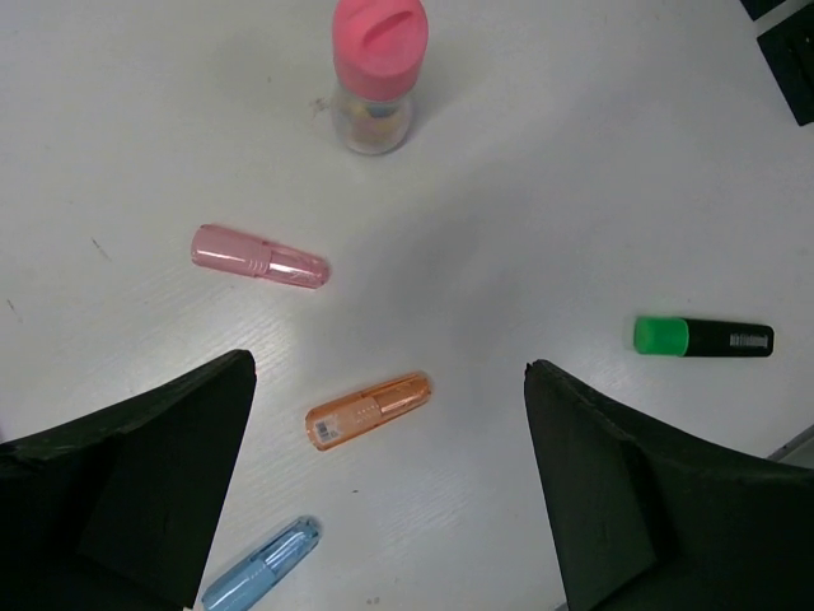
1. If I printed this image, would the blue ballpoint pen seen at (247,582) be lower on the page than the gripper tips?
yes
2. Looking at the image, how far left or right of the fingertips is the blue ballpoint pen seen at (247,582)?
0.097 m left
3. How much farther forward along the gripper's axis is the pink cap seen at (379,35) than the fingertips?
0.138 m
